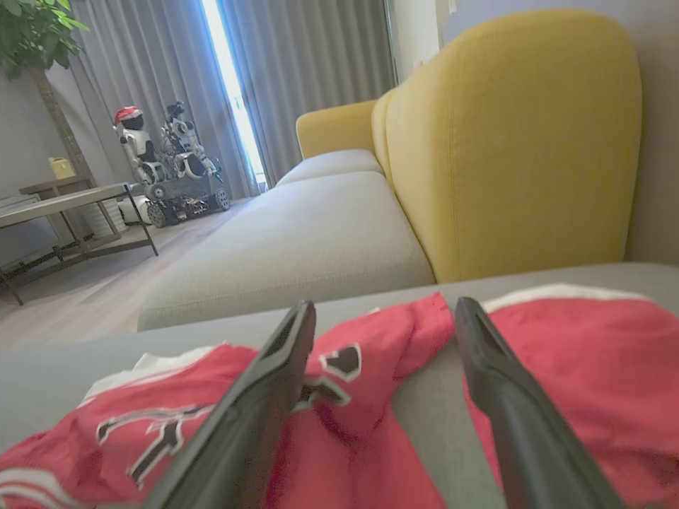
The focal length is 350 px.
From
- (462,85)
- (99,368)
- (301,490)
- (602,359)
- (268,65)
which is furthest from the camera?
(268,65)

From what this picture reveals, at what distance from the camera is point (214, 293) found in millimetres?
647

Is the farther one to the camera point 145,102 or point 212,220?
point 145,102

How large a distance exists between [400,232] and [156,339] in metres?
0.494

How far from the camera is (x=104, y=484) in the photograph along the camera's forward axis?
0.651ft

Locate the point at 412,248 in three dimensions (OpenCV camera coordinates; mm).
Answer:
(144, -12, 675)

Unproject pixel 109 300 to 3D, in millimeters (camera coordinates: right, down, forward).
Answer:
(-1090, 222, 1765)

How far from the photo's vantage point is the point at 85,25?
346.0 centimetres

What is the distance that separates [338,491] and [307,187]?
1284 mm

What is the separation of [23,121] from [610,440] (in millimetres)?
3974

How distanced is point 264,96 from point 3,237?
2.342m

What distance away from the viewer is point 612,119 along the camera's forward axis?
0.445 m

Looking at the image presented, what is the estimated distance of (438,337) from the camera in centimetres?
27.1

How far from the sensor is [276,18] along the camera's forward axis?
336.6cm

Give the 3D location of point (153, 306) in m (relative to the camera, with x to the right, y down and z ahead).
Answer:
(-0.336, 0.096, 0.665)

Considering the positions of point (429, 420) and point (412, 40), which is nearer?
point (429, 420)

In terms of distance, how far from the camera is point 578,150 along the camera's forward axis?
46.0cm

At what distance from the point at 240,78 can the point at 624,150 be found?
12.090 feet

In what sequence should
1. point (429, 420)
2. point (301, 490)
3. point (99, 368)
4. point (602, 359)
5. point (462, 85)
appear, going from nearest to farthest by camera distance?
point (301, 490) < point (602, 359) < point (429, 420) < point (99, 368) < point (462, 85)

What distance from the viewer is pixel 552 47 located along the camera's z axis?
1.424 ft

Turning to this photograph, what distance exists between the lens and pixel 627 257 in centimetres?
52.4

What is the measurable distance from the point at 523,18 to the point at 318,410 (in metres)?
0.547
